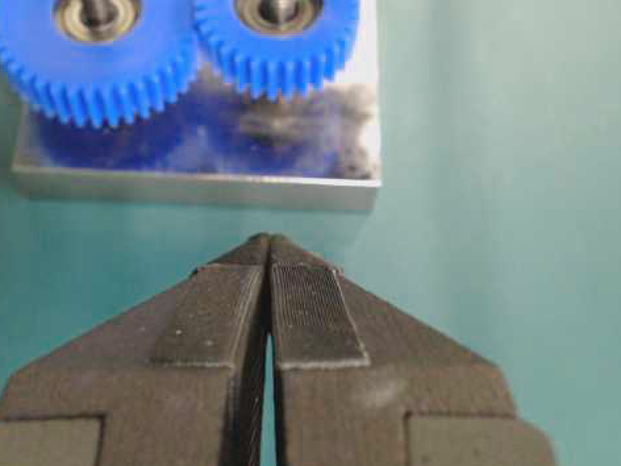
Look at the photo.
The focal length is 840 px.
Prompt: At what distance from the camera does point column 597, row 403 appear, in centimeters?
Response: 30.9 centimeters

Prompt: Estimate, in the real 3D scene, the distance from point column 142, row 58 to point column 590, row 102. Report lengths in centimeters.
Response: 19.7 centimeters

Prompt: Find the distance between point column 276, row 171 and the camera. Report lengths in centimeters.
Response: 32.1 centimeters

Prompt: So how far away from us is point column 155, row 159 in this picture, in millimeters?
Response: 320 millimeters

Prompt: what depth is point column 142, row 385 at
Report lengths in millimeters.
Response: 90 millimeters

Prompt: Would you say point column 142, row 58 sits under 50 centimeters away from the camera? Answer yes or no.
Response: yes

